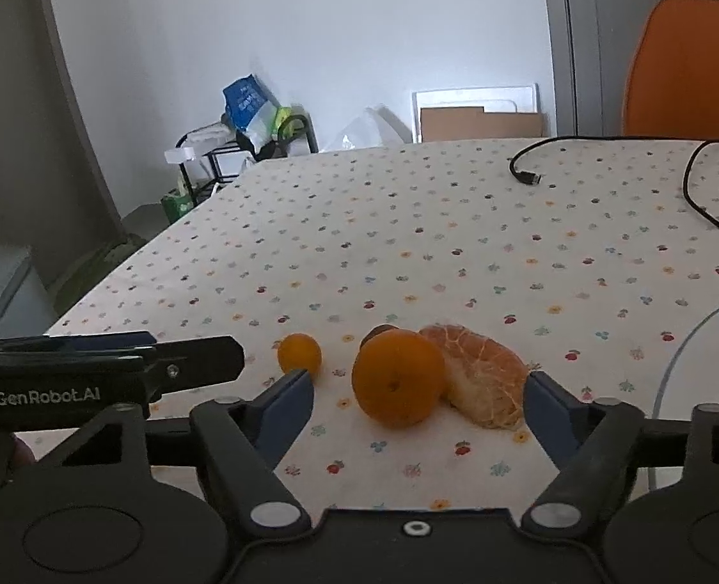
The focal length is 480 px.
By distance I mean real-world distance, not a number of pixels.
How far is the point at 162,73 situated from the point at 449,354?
242.1 cm

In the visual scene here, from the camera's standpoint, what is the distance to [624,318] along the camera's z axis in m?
0.23

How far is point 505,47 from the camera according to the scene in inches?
57.98

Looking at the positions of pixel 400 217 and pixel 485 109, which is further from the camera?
pixel 485 109

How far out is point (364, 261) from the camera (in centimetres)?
35.2

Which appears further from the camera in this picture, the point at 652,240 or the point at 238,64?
the point at 238,64

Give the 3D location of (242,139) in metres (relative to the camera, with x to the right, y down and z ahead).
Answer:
(-0.513, -0.645, 1.937)

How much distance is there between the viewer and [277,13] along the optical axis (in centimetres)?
171.5

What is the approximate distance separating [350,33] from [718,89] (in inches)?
58.45

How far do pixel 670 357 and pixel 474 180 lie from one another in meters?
0.27

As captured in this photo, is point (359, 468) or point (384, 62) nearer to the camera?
point (359, 468)

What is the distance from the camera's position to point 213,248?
0.43 meters

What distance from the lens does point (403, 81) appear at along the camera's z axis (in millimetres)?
1702

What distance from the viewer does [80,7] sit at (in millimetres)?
1999

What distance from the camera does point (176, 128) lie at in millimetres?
2269

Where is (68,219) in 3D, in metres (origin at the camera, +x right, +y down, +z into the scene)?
(-1.699, -0.383, 2.375)

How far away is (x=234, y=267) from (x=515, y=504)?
0.975 feet
